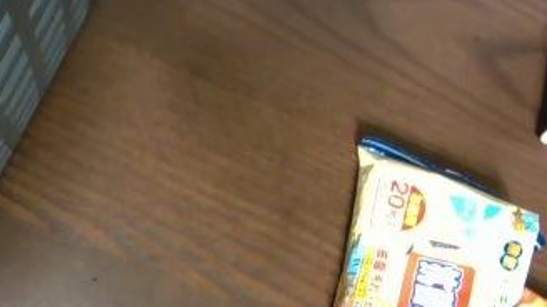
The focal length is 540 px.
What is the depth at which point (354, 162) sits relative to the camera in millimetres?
419

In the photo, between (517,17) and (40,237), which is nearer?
(40,237)

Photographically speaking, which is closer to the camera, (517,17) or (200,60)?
(200,60)

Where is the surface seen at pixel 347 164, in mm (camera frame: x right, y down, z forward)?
(53, 8, 418)

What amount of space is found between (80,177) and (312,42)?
202 millimetres

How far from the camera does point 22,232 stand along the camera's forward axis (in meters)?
0.348

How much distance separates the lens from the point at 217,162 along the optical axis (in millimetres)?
393

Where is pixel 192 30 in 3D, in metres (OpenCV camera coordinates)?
(-0.062, -0.092, 0.405)

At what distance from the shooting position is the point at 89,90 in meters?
0.377

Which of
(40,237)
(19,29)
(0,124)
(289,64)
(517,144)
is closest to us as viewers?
(19,29)

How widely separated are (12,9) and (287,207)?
0.841 feet

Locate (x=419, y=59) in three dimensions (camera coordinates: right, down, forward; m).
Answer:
(0.110, -0.073, 0.448)

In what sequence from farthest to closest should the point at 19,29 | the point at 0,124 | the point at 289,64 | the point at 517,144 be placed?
the point at 517,144 → the point at 289,64 → the point at 0,124 → the point at 19,29

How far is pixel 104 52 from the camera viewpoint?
385 millimetres

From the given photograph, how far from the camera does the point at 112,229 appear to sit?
0.365m

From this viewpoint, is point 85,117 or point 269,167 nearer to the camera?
point 85,117

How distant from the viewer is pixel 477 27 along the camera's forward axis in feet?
1.527

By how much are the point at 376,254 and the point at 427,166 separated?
7.8 centimetres

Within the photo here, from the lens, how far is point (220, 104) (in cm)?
40.1

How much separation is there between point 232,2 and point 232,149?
113 millimetres

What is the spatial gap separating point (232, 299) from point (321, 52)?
0.644 ft

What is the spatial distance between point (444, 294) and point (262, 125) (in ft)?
0.544

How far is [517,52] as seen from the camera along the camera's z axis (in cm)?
47.1
